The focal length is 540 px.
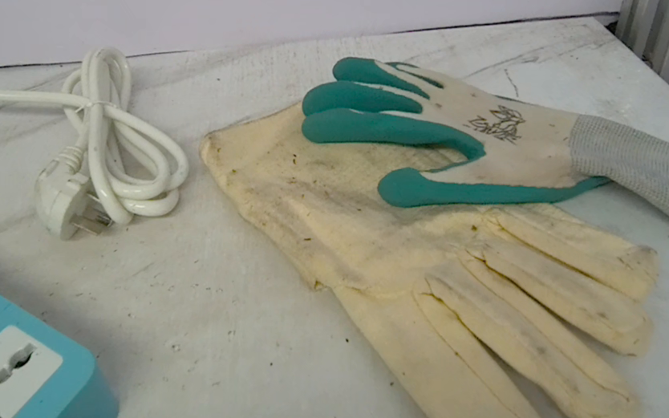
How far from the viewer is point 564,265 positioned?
0.267 meters

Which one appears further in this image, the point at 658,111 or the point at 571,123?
the point at 658,111

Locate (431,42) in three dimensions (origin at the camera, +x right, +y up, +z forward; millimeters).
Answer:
(80, 133, 455)

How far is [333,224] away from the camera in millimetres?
279

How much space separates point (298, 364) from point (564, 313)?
11.5 cm

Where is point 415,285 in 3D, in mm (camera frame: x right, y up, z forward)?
(36, -31, 252)

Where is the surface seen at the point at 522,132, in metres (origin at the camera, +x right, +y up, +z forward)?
(0.112, 0.045, 0.334)

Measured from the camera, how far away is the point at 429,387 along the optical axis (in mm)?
221

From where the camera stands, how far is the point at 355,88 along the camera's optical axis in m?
0.333

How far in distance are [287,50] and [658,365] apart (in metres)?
0.327

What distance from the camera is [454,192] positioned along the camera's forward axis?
283mm

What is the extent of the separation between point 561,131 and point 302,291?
0.594ft

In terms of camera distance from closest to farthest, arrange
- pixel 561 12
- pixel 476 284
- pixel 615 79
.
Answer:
pixel 476 284 → pixel 615 79 → pixel 561 12

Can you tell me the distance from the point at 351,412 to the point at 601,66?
32.8 centimetres

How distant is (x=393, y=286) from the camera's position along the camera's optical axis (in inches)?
9.97

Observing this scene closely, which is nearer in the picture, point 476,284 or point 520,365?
point 520,365

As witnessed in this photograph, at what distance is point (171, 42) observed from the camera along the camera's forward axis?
44.3 cm

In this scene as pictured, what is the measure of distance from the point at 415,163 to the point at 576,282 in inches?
4.42

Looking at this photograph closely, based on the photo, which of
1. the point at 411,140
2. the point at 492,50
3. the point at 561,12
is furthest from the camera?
the point at 561,12

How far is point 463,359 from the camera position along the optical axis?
0.754 ft

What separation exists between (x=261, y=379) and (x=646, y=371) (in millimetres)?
159

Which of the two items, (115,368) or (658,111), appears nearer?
(115,368)

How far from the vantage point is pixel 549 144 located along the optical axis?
0.310 meters
